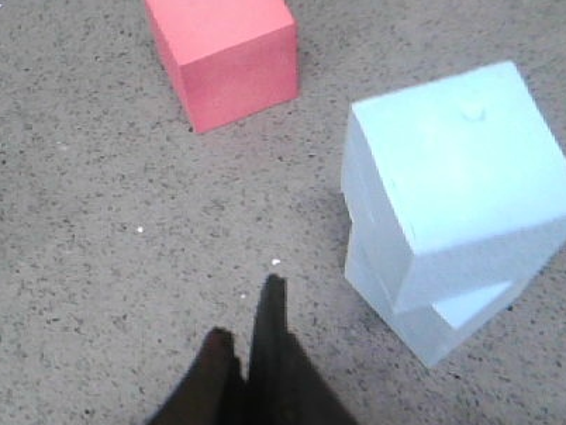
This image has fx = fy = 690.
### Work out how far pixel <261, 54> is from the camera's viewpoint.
Roughly 34.5cm.

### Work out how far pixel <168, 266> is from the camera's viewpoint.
Roughly 34.2cm.

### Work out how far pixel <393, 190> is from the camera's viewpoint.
Roughly 22.3cm.

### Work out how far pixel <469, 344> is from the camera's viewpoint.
Roughly 32.1cm.

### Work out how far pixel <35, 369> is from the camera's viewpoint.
Roughly 31.9cm.

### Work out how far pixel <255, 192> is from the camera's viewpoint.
Roughly 36.1cm.

